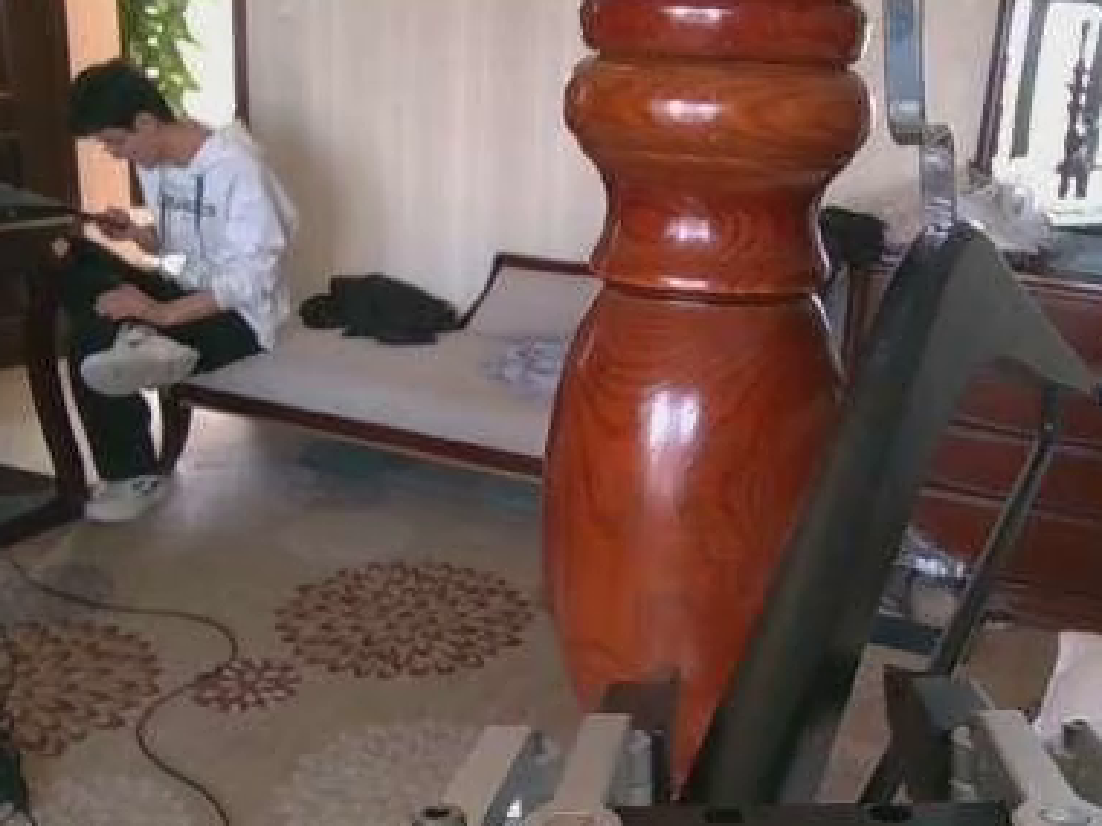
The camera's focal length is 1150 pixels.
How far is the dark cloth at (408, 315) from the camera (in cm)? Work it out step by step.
Actual span ≈ 45.5 cm
Edge pixels: (321, 295), (456, 326)
Apparent span = √((456 - 321)² + (326 - 295)²) = 139 px
Depth = focal length × actual span / apparent span = 1150 × 45.5 / 139 = 376.4 cm
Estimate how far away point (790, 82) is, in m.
0.251
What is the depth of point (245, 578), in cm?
277.6
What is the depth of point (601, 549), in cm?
27.8
